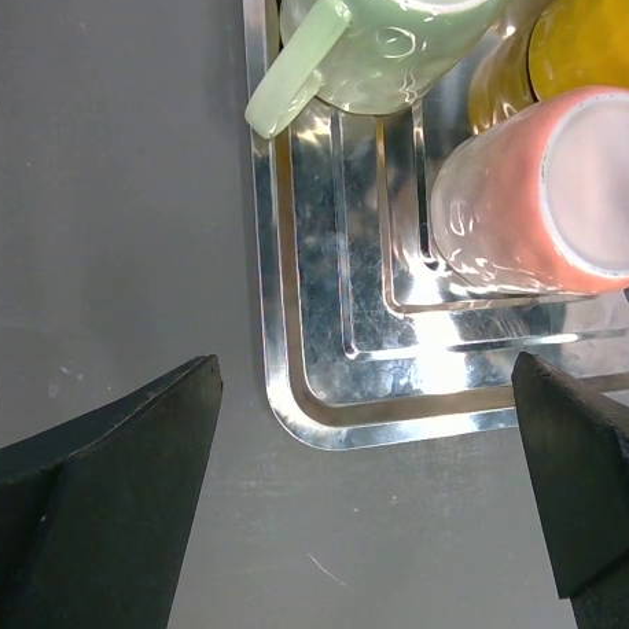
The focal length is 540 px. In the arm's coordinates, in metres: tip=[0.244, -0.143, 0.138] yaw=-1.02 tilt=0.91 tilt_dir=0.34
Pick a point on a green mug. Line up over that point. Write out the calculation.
Green mug: pixel (387, 24)
Going straight down, the gripper lands at: (303, 342)
Error right in the image ≈ 0.017 m
Error up in the image ≈ 0.116 m
Image right, in the arm's axes = (cos(yaw), sin(yaw)) = (cos(-1.02), sin(-1.02)) = (0.523, -0.852)
Image up, in the arm's axes = (-sin(yaw), cos(yaw)) = (0.852, 0.523)
Move = error right * image right + error up * image up = 0.017 * (0.523, -0.852) + 0.116 * (0.852, 0.523) = (0.108, 0.046) m
Target = tip + move = (0.244, -0.143) + (0.108, 0.046) = (0.352, -0.097) m
Length of the move = sqrt(0.108^2 + 0.046^2) = 0.117 m
Lined up before moving (within 0.02 m)? 0.117 >= 0.02, so no
